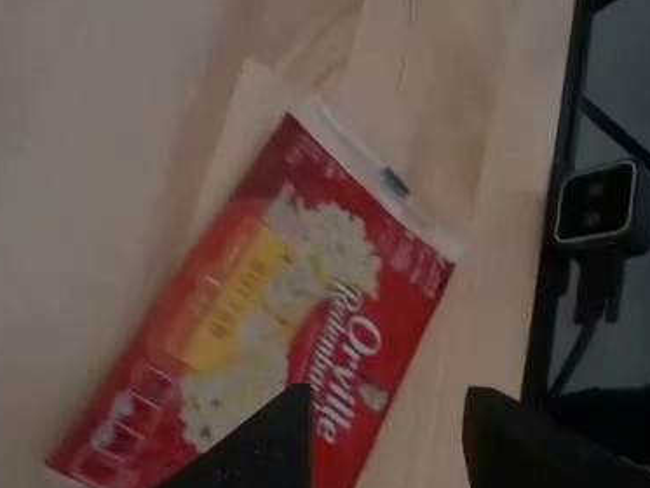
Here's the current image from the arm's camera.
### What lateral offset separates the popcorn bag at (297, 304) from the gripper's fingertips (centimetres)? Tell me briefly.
Taken left-right from the claw, the popcorn bag at (297, 304) is located 2.8 cm left.

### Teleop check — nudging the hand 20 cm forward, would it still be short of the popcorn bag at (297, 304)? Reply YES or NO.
NO

